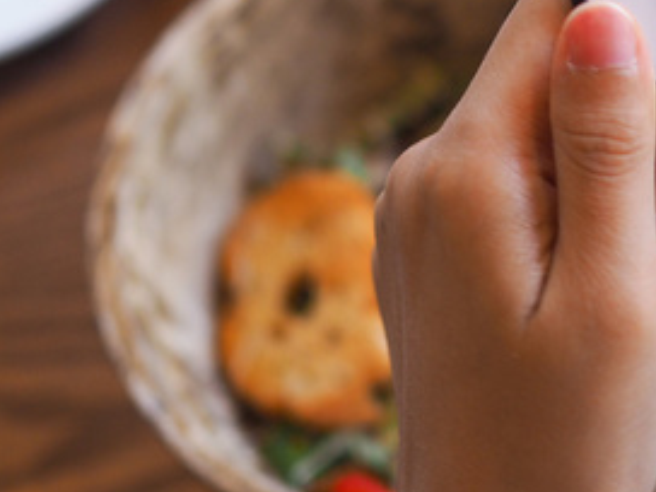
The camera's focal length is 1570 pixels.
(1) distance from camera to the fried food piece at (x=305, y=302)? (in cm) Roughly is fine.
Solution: Roughly 45 centimeters.
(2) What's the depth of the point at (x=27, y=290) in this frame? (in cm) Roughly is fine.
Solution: Roughly 48 centimeters.
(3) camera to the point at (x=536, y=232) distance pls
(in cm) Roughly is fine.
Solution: Roughly 32 centimeters.
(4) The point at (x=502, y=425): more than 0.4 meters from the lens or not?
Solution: No.
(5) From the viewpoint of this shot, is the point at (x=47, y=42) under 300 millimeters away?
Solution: No.
